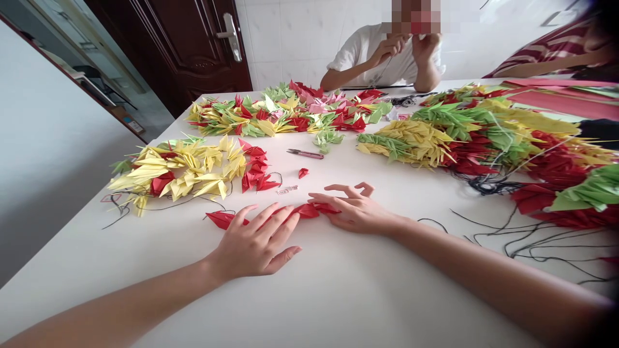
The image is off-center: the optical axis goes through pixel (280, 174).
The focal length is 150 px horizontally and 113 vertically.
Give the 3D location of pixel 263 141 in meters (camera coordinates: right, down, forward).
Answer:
(-0.053, -0.140, 0.481)

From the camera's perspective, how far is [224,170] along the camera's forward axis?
366mm

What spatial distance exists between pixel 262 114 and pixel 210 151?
0.248 meters

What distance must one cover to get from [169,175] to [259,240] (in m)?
0.320

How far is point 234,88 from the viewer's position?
1439 millimetres

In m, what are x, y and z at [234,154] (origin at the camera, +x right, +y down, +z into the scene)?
(-0.119, -0.070, 0.398)

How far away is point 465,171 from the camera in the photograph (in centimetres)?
34.4

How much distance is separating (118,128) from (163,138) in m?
0.675

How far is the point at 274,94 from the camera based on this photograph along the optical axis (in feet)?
2.403

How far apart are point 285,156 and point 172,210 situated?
1.012ft

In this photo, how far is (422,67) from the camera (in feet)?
1.948

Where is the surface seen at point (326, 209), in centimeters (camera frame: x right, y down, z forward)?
(8.8, 8.8, 29.3)

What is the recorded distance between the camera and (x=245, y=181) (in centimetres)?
33.2

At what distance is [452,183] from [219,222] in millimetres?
503

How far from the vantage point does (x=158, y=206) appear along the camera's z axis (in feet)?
1.064

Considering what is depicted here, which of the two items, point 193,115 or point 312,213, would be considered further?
point 193,115

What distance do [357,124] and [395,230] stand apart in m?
0.411

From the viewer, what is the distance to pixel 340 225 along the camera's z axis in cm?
26.4

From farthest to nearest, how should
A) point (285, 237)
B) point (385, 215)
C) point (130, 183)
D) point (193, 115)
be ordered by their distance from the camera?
point (193, 115)
point (130, 183)
point (385, 215)
point (285, 237)

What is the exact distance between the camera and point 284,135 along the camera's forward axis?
0.494 m

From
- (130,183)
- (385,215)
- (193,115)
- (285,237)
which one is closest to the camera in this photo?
(285,237)

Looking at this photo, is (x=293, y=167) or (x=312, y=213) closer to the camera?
(x=312, y=213)

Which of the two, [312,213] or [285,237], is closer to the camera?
[285,237]
